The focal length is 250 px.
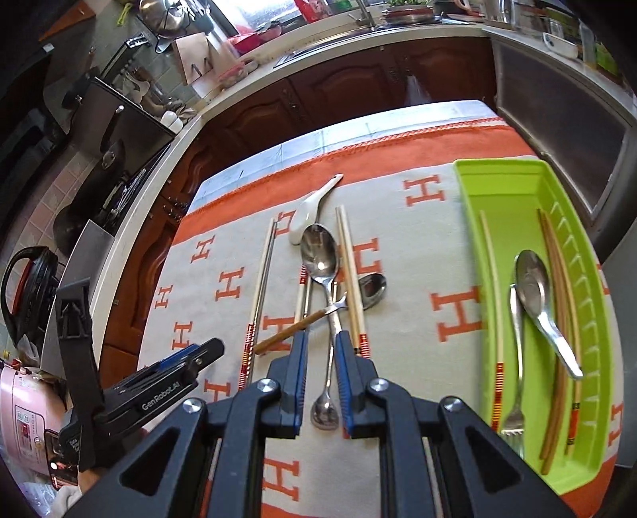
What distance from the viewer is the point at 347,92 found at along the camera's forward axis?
66.1cm

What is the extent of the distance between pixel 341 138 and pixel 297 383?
0.407m

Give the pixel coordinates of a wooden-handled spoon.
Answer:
[372,287]

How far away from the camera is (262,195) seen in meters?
0.374

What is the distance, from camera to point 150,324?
14.08 inches

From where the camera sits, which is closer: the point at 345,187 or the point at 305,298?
the point at 305,298

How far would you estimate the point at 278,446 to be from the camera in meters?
0.186

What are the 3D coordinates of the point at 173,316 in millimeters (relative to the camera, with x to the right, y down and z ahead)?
(-232, 67, 334)

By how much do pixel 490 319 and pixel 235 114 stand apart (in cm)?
94.5

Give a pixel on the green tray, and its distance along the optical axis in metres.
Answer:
[470, 207], 0.169 metres

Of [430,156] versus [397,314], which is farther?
[430,156]

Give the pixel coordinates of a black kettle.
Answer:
(28, 287)

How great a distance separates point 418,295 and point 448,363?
6.6 cm

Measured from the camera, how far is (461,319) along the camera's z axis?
0.583 feet

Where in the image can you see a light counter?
[263,71]

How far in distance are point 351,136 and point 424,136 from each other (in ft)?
0.423

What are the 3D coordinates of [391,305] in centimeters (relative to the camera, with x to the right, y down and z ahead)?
(6.4, 2.8, 21.1)

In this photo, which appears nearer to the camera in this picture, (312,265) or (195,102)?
(312,265)

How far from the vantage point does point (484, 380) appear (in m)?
0.141

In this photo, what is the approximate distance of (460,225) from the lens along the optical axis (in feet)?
0.706

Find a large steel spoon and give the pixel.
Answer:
[321,255]

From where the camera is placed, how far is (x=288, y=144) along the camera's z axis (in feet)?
1.443

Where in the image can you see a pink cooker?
[28, 418]
